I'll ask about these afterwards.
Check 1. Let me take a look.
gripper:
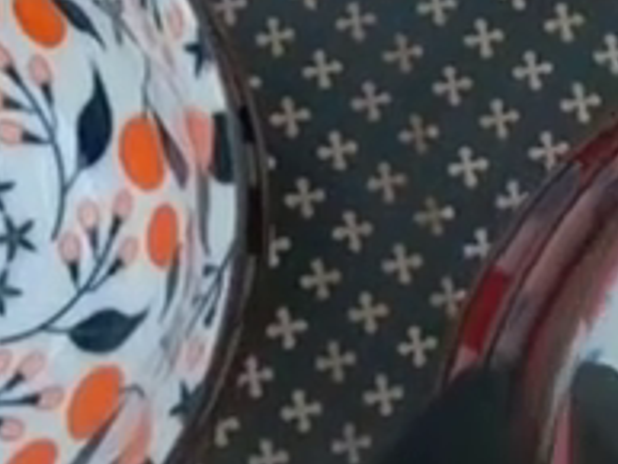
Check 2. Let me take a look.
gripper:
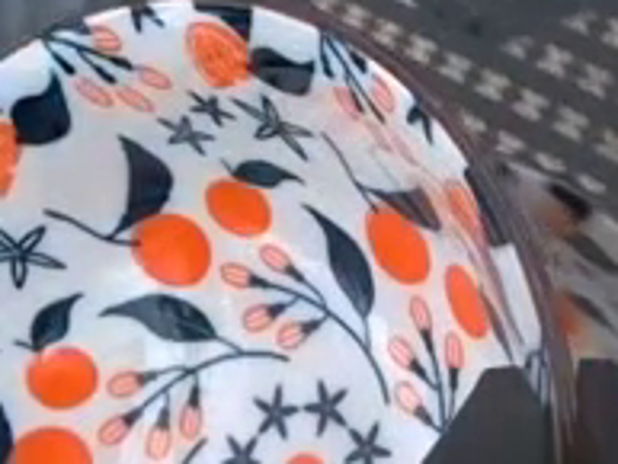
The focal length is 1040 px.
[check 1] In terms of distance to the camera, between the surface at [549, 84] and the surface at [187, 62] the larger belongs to the surface at [549, 84].
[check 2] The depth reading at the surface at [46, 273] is 7 inches.
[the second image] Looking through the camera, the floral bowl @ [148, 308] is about 7 inches away.
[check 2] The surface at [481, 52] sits 10 inches from the camera.
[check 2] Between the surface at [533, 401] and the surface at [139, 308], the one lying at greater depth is the surface at [139, 308].
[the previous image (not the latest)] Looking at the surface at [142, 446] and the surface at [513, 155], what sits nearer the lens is the surface at [142, 446].
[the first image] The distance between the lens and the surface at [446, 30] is 8 inches.
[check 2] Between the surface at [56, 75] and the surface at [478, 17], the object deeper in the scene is the surface at [478, 17].
